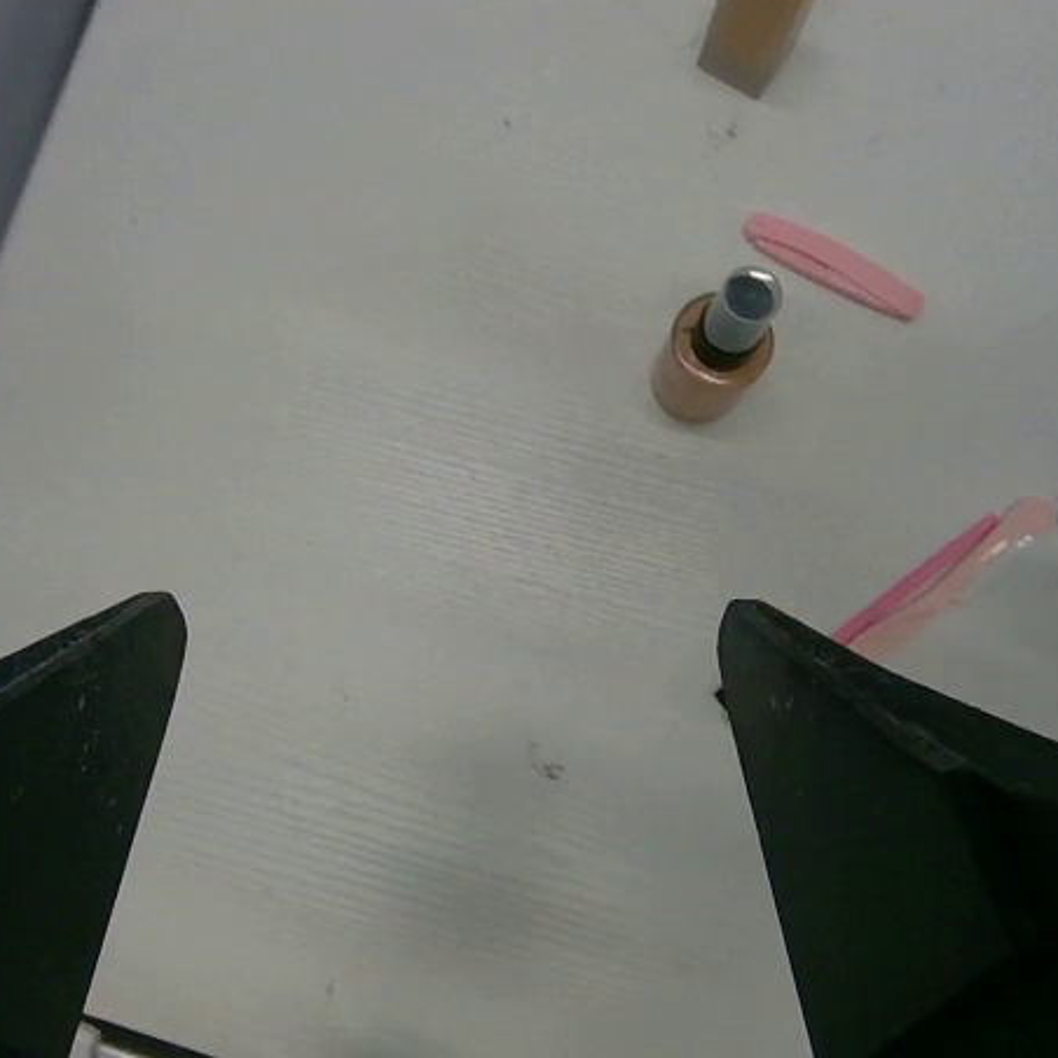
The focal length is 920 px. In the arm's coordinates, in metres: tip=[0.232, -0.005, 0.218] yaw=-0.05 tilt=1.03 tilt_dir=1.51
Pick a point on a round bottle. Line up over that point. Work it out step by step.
Round bottle: pixel (712, 356)
Spot straight below the gripper: (462, 637)
Error right in the image ≈ 0.085 m
Error up in the image ≈ 0.094 m
Image right, in the arm's axes = (cos(yaw), sin(yaw)) = (cos(-0.05), sin(-0.05)) = (0.999, -0.050)
Image up, in the arm's axes = (-sin(yaw), cos(yaw)) = (0.050, 0.999)
Move = error right · image right + error up · image up = 0.085 · (0.999, -0.050) + 0.094 · (0.050, 0.999) = (0.090, 0.090) m
Target = tip + move = (0.232, -0.005) + (0.090, 0.090) = (0.322, 0.085) m
Length of the move = √(0.090² + 0.090²) = 0.127 m
Lined up already (within 0.02 m)? 0.127 ≥ 0.02, so no
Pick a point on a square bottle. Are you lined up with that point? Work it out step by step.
Square bottle: pixel (768, 5)
Spot straight below the gripper: (462, 637)
Error right in the image ≈ 0.113 m
Error up in the image ≈ 0.232 m
Image right, in the arm's axes = (cos(yaw), sin(yaw)) = (cos(-0.05), sin(-0.05)) = (0.999, -0.050)
Image up, in the arm's axes = (-sin(yaw), cos(yaw)) = (0.050, 0.999)
Move = error right · image right + error up · image up = 0.113 · (0.999, -0.050) + 0.232 · (0.050, 0.999) = (0.124, 0.226) m
Target = tip + move = (0.232, -0.005) + (0.124, 0.226) = (0.356, 0.221) m
Length of the move = √(0.124² + 0.226²) = 0.258 m
Lined up (within 0.02 m)? 0.258 ≥ 0.02, so no
